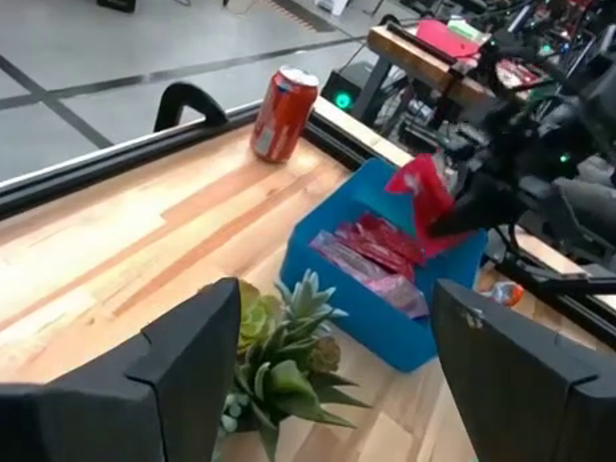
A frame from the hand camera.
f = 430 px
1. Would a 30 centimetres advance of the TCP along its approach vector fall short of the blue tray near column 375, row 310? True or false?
False.
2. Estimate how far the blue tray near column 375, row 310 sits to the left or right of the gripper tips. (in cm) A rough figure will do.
6 centimetres right.
